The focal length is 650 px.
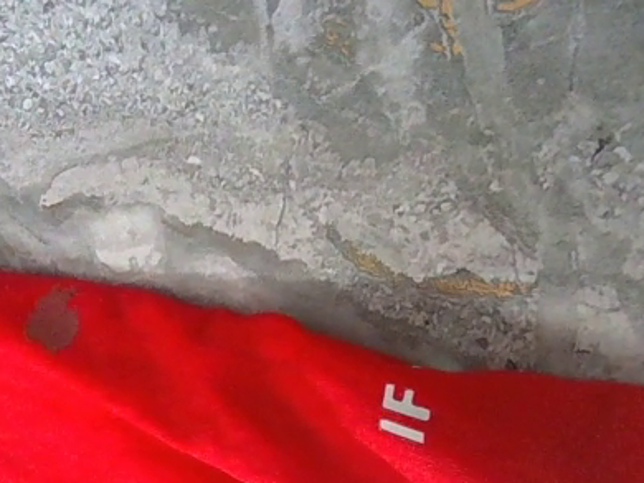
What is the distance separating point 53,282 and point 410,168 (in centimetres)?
10.1

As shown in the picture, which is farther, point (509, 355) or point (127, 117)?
point (127, 117)

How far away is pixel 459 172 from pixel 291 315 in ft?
0.159

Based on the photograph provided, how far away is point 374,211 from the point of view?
118mm

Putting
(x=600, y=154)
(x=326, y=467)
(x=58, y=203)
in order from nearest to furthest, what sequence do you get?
(x=600, y=154) < (x=326, y=467) < (x=58, y=203)

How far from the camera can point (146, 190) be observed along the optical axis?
0.474 ft

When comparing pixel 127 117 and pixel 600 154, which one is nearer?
pixel 600 154

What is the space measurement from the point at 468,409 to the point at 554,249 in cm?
3.0

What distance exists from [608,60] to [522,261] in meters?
0.034

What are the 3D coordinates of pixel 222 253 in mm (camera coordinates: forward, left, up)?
(139, 21, -3)

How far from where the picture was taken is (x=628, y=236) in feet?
0.318

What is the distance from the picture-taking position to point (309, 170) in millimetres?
122

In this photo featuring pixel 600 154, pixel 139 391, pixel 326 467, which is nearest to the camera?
pixel 600 154

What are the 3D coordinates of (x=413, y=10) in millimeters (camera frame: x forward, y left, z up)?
(104, -15, 36)

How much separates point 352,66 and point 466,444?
6.6cm

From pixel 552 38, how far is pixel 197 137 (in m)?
0.071

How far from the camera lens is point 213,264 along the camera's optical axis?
141mm

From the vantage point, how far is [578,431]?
97 millimetres

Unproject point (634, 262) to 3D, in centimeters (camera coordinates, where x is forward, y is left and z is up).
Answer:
(9.8, -4.9, -0.3)

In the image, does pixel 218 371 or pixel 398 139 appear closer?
pixel 398 139

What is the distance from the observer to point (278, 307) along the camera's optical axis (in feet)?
0.448

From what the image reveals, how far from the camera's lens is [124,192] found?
0.148m

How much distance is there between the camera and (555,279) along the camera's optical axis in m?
0.105
